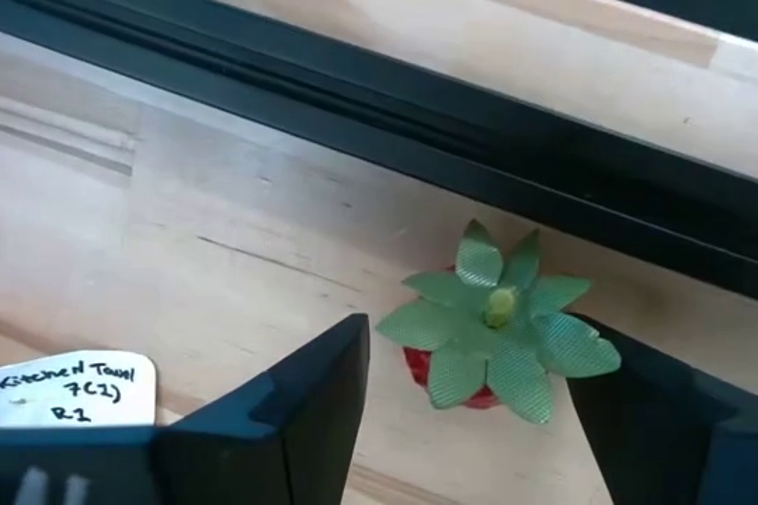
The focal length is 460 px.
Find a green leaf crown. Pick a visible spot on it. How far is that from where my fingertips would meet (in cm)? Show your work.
Where the fingertips would meet: pixel (473, 332), depth ≈ 10.9 cm
Green leaf crown: pixel (490, 337), depth ≈ 8.5 cm
Ahead = object depth − fingertip depth = 8.5 − 10.9 = -2.4 cm
Right of the fingertips ≈ 0.1 cm
Down from the fingertips ≈ -0.3 cm
Total distance = √(ahead² + right² + down²) = √((-2.4)² + 0.1² + (-0.3)²) = 2.4 cm
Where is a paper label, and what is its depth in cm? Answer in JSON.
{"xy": [68, 386], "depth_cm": 14.1}
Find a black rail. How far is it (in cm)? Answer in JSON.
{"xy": [534, 155], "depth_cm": 9.9}
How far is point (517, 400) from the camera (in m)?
0.081
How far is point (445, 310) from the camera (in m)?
0.088
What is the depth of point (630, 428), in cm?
7.7
